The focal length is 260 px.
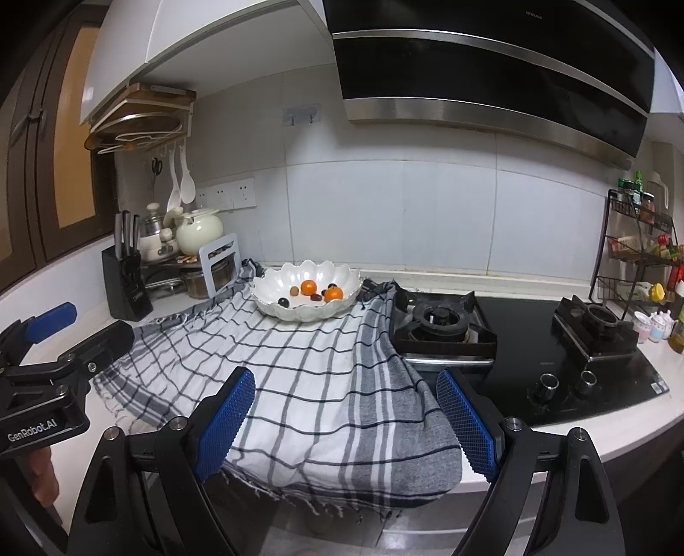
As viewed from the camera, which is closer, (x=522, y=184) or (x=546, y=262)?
(x=522, y=184)

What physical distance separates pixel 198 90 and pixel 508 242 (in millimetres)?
1040

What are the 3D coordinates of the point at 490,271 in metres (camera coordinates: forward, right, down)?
(0.697, 0.430, -0.067)

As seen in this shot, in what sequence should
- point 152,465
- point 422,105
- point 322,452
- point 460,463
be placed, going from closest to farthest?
point 152,465 → point 460,463 → point 322,452 → point 422,105

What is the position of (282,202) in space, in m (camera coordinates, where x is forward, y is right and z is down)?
(0.735, -0.188, -0.273)

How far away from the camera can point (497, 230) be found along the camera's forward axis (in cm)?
64.2

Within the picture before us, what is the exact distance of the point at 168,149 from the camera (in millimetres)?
609

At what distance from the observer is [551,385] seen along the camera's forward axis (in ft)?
1.019

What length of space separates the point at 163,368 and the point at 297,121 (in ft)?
2.325

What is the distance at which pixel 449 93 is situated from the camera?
16.39 inches

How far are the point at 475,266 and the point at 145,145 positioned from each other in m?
1.116

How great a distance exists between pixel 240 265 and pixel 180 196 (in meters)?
0.314

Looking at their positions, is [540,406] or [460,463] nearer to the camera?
[460,463]

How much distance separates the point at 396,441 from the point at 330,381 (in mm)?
158

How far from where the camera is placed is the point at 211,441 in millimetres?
71

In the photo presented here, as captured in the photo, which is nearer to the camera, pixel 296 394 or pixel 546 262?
pixel 296 394

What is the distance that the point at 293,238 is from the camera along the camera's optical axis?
2.559 feet

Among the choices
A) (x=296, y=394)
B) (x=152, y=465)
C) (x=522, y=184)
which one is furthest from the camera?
(x=522, y=184)

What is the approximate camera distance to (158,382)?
0.395 m

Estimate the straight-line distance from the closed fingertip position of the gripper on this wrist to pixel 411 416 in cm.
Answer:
26.1

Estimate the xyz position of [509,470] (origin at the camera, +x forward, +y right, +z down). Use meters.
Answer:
(0.052, 0.047, 0.050)

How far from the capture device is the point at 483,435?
7.0 cm

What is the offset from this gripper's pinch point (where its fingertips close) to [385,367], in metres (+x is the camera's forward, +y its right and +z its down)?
(0.296, 0.065, 0.085)

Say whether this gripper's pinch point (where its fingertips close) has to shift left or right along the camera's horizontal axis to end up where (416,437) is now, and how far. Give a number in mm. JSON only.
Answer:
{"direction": "right", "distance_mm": 92}

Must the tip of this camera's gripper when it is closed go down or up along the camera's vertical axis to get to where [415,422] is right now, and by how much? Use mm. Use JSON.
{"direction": "down", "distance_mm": 140}

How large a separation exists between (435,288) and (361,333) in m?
0.332

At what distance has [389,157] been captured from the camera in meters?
0.622
